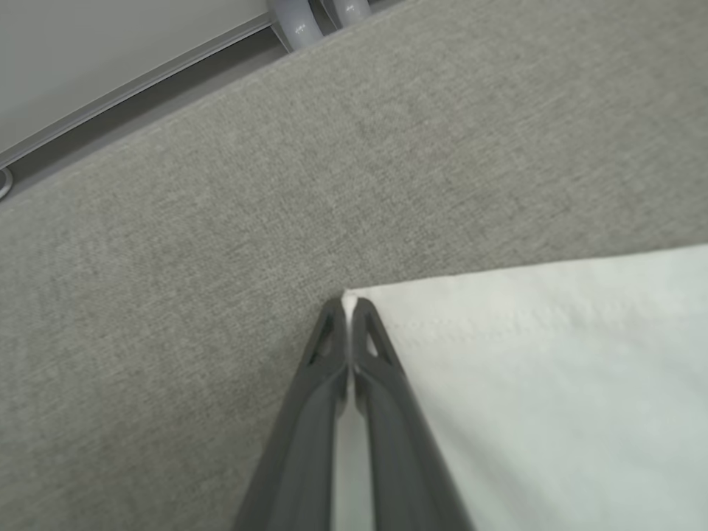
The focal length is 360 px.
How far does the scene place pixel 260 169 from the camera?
0.358ft

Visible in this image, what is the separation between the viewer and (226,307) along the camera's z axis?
9.8cm

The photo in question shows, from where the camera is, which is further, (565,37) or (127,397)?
(565,37)

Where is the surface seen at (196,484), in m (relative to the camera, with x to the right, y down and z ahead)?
(-0.040, 0.055, 0.088)

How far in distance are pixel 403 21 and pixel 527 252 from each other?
0.290ft

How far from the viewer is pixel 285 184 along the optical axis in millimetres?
107

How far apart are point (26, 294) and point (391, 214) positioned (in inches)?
4.29

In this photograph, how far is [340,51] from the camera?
121 mm

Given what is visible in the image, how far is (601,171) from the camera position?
10.5cm

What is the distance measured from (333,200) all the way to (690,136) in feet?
0.373

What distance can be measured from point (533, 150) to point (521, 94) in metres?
0.019

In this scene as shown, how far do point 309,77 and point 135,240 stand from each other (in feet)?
0.242

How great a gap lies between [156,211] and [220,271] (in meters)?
0.029

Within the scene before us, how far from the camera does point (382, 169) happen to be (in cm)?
10.7

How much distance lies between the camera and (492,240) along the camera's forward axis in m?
0.100

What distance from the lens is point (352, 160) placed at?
108 mm

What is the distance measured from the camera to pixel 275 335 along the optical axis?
0.096m

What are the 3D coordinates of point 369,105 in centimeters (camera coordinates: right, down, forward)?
(0.5, -5.0, 11.3)

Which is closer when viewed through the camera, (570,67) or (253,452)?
(253,452)

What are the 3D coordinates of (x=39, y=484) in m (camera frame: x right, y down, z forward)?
(-0.081, 0.056, 0.086)
